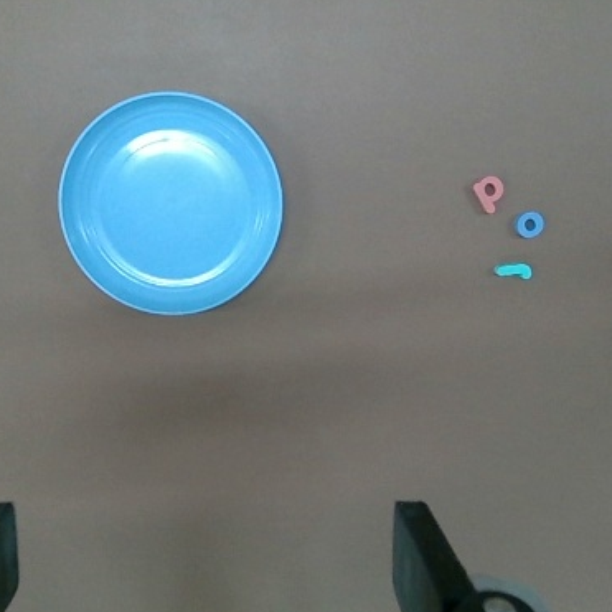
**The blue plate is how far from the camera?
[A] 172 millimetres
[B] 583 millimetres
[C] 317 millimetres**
B

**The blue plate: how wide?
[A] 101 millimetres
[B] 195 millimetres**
B

